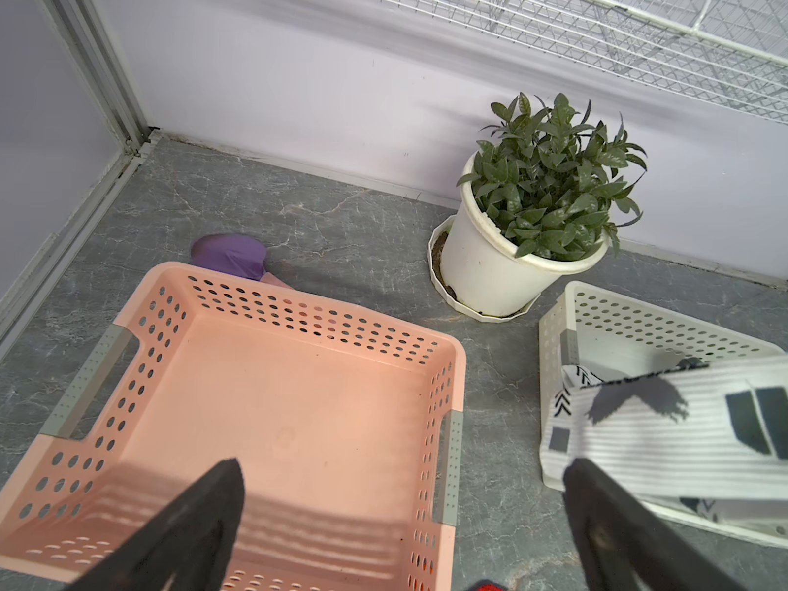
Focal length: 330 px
[request] Which direction, left or right, aligns the end effector with the pink basket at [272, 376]?
[reply] Left
[request] Is the plant pot at [496, 281] left or right of the robot hand?
[reply] Right
[request] Tell me whether the jaws would still fall short of the plant pot at [496, 281] once pushed 160 mm along their axis. Return a boolean.
[reply] True
[request] In this picture, how far from the camera is the pink basket? Report lengths in millimeters.
[reply] 350 mm
